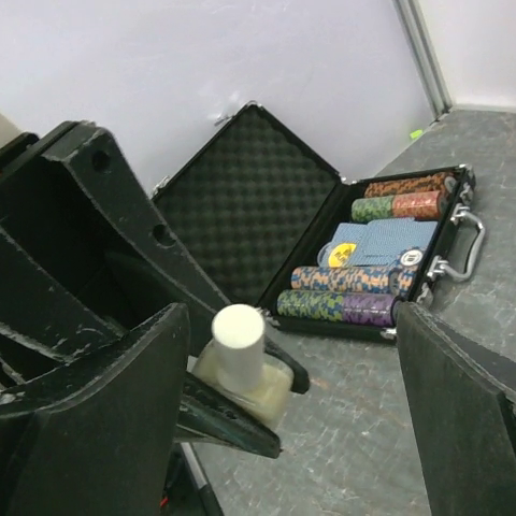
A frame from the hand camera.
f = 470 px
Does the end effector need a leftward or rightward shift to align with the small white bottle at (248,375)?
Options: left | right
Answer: left
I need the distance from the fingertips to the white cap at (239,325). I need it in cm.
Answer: 1.8 cm
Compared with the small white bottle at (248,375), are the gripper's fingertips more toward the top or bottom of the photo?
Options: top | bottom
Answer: top
